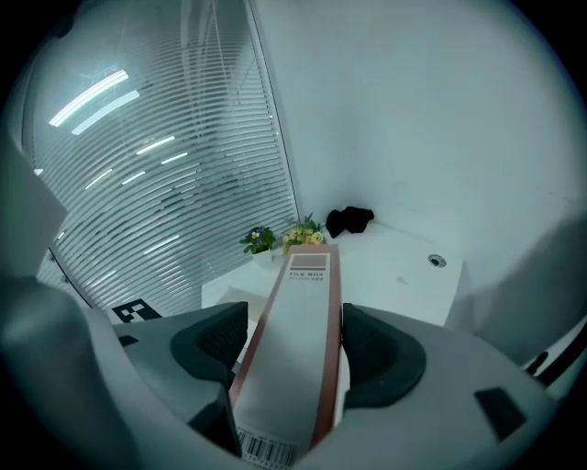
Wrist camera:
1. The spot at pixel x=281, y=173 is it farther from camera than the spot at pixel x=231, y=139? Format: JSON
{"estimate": true}
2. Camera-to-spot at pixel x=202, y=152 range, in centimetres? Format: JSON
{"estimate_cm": 38.3}
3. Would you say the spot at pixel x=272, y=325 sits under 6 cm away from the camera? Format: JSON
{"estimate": false}
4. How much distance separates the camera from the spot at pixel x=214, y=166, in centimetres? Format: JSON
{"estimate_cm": 42.1}
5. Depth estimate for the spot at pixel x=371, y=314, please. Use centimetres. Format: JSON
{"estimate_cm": 6.3}
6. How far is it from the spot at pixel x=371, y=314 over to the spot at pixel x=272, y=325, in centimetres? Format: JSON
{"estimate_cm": 6.1}
